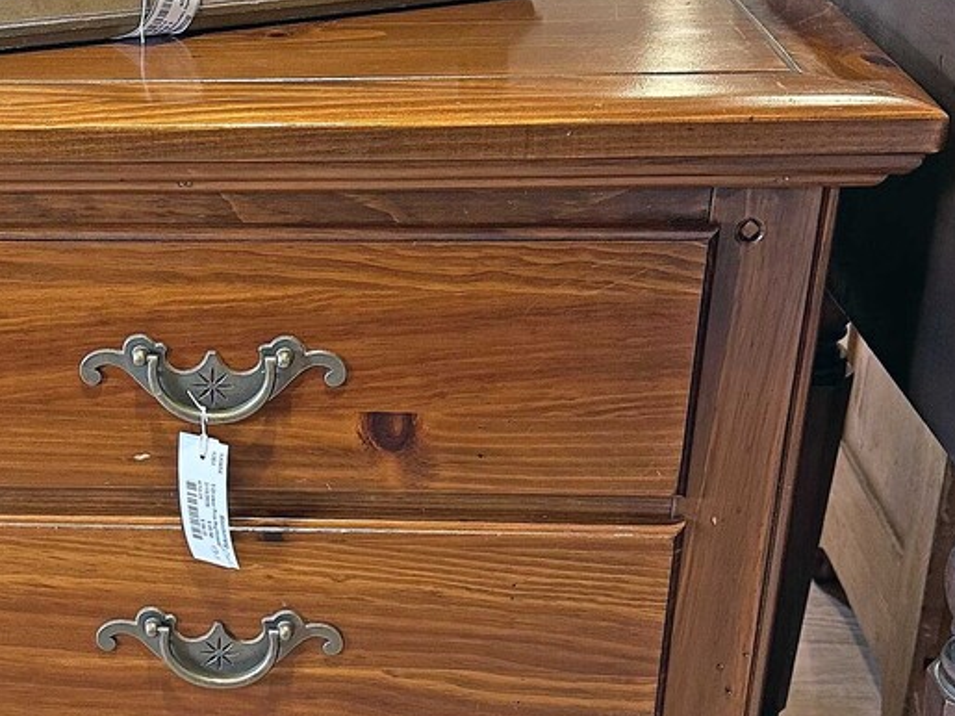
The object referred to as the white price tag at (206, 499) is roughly 0.07 m long.
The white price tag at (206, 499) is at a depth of 1.33 m.
